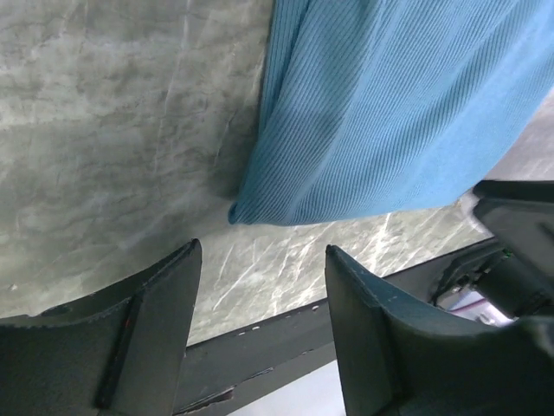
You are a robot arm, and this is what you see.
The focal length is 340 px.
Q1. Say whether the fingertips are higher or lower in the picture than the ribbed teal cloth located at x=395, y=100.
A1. lower

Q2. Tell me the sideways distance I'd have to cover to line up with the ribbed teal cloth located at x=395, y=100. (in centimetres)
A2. 5.6 centimetres right

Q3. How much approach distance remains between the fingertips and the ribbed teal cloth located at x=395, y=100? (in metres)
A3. 0.046 metres

